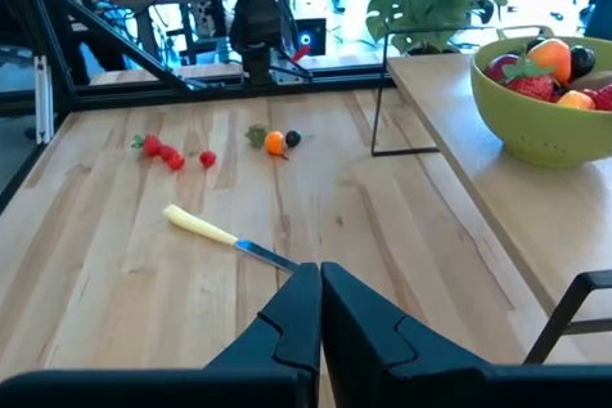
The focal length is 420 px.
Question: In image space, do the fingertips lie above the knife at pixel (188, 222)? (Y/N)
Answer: N.

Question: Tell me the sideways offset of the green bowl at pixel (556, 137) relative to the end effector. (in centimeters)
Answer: About 18.0 centimeters right, I think.

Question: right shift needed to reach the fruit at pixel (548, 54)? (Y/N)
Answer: Y

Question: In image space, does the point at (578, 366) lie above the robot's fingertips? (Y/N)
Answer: N.

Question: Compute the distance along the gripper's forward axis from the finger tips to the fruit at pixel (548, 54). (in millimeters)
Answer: That'd be 235 millimeters.

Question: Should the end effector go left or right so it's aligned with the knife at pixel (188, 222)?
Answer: The knife at pixel (188, 222)? left.

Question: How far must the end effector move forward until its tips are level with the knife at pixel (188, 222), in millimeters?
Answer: Looks like 381 millimeters.

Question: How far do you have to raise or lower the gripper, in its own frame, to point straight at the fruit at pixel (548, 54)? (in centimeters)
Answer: Move the gripper 5.9 centimeters up.

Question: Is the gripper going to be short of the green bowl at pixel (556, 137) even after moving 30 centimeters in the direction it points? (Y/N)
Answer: N

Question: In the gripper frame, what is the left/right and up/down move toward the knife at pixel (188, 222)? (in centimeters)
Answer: Shift 13.2 centimeters left and 13.3 centimeters down.

